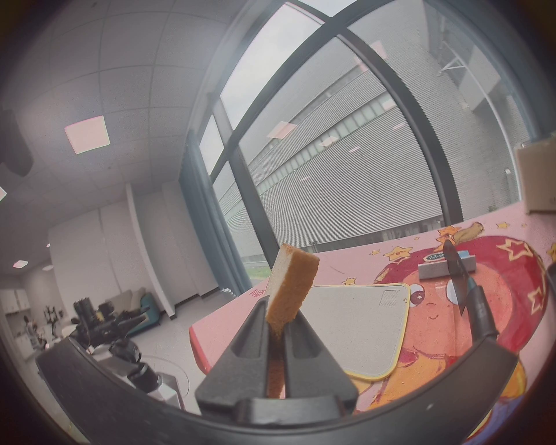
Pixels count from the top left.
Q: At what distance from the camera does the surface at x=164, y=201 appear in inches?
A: 119.2 in
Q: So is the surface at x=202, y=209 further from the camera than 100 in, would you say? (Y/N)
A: N
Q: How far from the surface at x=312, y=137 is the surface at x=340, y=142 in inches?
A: 8.4 in
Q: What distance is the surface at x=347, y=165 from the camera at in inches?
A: 33.0 in
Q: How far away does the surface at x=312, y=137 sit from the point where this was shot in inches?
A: 36.7 in
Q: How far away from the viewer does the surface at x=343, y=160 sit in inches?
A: 33.4 in
